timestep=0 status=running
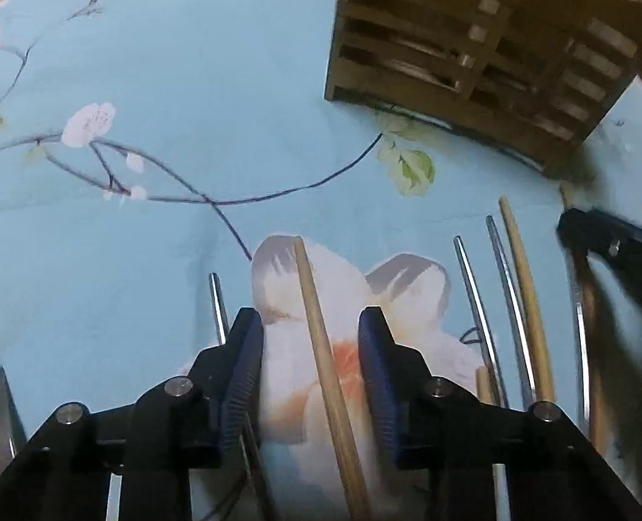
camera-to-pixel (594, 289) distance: 155 millimeters.
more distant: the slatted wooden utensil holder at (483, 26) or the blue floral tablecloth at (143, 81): The blue floral tablecloth.
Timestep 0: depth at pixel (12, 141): 143 millimeters.
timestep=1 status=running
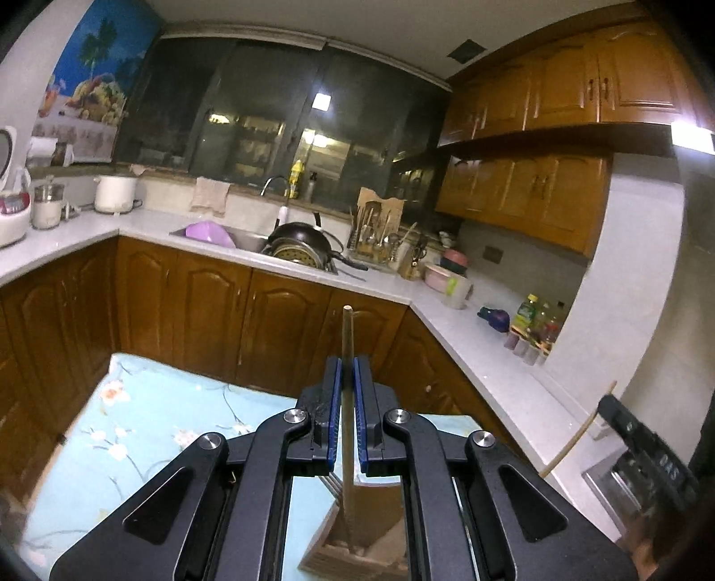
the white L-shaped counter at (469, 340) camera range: 953 millimeters.
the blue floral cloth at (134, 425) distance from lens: 294 millimeters.
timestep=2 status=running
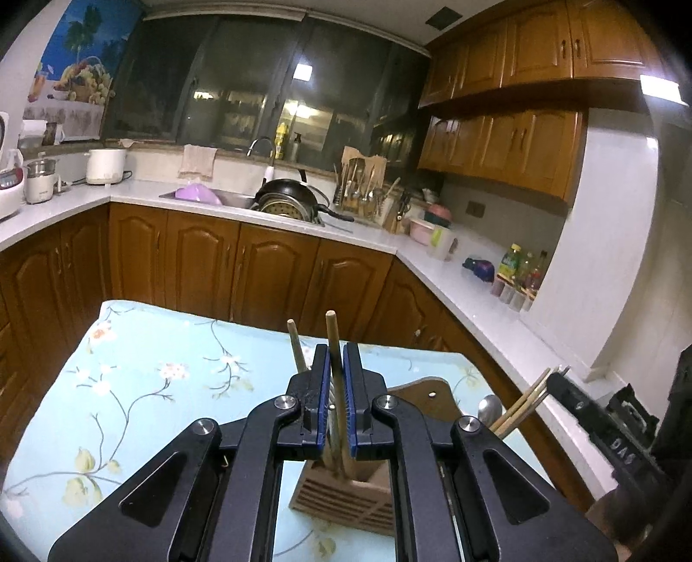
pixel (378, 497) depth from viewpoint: 156 millimeters.
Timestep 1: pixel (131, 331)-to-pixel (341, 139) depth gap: 486 millimeters.
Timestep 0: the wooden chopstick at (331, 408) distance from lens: 120 millimeters.
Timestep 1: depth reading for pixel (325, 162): 1632 millimeters.
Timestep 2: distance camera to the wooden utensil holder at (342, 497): 168 millimeters.
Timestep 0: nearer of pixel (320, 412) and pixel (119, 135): Pixel (320, 412).
